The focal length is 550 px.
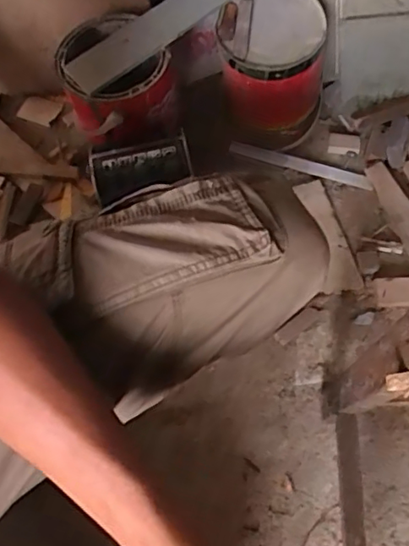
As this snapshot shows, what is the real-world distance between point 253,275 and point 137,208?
0.116m

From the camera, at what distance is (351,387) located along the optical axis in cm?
46.0

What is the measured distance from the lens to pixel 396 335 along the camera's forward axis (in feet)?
1.098

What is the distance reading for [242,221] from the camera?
0.448 m

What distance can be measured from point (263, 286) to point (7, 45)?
0.597 metres

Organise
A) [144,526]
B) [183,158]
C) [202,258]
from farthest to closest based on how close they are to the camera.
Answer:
[183,158]
[202,258]
[144,526]

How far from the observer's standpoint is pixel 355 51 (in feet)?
2.519

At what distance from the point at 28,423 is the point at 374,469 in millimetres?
430

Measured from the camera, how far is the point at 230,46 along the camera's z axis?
697mm

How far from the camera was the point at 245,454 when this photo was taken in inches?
26.70

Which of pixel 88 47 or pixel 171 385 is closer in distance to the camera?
pixel 171 385

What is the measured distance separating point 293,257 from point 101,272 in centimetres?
15.4

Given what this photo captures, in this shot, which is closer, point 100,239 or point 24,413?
point 24,413

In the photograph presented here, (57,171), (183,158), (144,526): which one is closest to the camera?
(144,526)

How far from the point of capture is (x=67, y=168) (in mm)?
821

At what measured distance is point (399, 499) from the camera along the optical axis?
2.104ft

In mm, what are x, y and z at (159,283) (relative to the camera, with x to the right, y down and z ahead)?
(-33, 6, 437)

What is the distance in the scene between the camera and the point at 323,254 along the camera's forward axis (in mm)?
476

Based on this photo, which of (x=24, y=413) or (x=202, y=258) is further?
(x=202, y=258)

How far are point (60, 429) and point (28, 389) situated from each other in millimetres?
33

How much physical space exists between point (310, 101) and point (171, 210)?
0.504m

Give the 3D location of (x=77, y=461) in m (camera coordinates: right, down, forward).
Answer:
(-0.078, 0.117, 0.384)

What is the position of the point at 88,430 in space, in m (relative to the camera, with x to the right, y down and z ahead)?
(-0.073, 0.099, 0.387)
